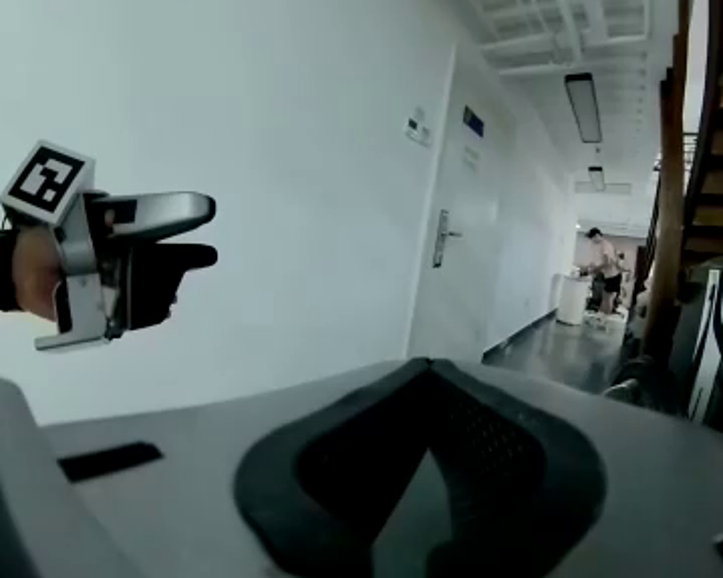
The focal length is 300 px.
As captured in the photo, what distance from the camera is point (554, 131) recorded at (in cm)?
276.2

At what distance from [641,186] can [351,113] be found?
4.83 metres

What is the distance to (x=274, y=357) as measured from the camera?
1107mm

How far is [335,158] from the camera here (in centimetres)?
105.9

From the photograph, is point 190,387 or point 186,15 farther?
point 190,387

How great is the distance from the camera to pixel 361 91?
1041 millimetres

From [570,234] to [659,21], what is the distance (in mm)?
3818

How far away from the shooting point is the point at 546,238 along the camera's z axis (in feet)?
11.04

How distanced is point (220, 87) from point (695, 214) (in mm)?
2429

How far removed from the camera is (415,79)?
1.21 metres

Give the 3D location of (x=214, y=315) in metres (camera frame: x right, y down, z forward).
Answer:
(-0.440, 0.088, 0.921)

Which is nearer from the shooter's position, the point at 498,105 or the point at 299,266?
the point at 299,266

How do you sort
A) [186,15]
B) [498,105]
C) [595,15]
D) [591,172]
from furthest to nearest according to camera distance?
[591,172]
[498,105]
[595,15]
[186,15]

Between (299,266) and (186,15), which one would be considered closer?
(186,15)

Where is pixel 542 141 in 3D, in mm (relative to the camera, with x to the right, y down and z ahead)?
(2008, -1610, 2703)

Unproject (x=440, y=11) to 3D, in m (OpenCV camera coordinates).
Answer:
(0.358, -1.502, 1.172)

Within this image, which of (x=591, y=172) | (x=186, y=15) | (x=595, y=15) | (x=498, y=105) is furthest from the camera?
(x=591, y=172)

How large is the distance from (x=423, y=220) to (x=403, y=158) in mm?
353

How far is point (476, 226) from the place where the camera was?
1.93m

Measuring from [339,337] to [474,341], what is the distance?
1.38 meters

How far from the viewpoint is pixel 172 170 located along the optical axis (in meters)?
0.73

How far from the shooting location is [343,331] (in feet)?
4.27

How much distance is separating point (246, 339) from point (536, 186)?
10.158 feet
